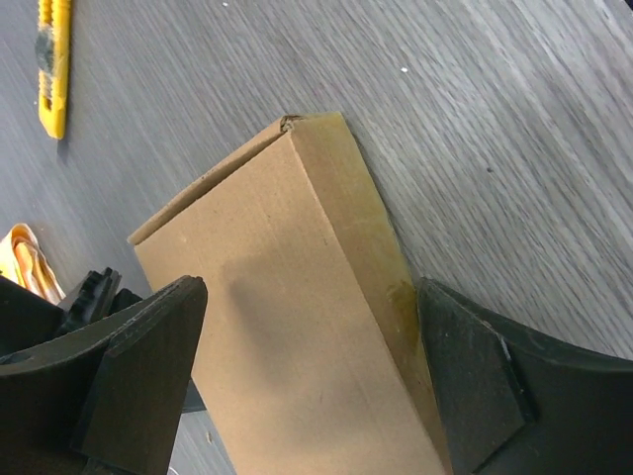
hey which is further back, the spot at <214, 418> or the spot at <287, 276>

The spot at <214, 418>.

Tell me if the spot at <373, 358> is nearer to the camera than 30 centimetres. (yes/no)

Yes.

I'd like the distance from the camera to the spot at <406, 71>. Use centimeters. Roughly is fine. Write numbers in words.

Fourteen centimetres.

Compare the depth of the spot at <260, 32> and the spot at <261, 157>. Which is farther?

The spot at <260, 32>.

